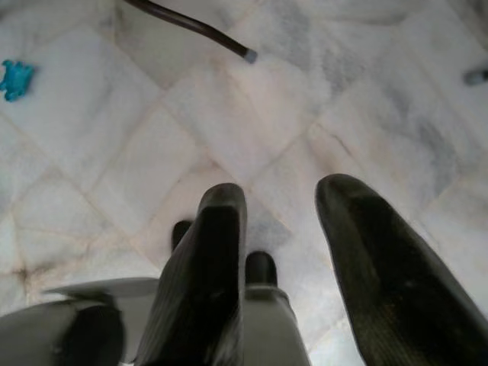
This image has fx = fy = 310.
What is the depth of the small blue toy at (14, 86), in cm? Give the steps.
Physical size ≈ 8.5 cm
Opposite edges: (13, 100), (18, 62)
Size in the image = √((18 - 13)² + (100 - 62)²) = 38 px
Distance from the camera = focal length × physical size / size in the image = 310 × 8.5 / 38 = 69.3 cm
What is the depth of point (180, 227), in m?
0.627
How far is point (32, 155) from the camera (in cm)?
67.3
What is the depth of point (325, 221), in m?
0.092
